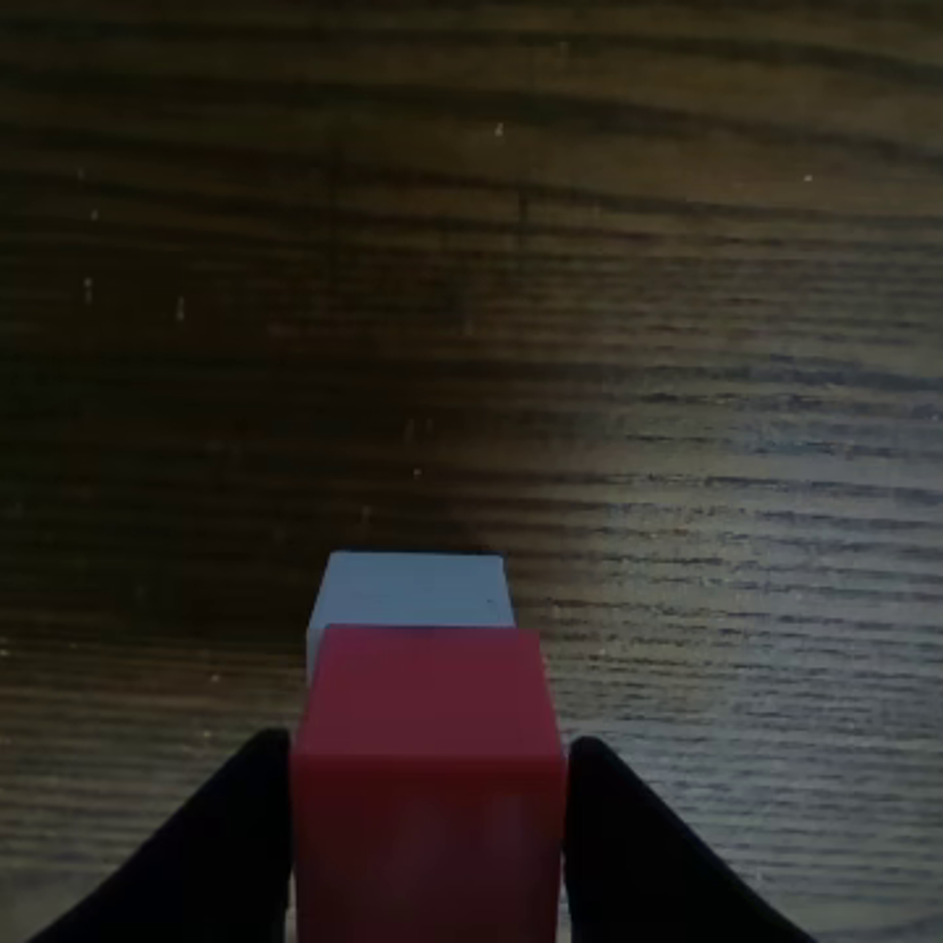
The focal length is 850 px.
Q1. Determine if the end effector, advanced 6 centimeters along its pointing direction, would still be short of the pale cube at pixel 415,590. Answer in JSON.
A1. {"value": false}

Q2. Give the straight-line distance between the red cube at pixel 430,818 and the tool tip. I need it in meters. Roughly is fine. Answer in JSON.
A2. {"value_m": 0.02}

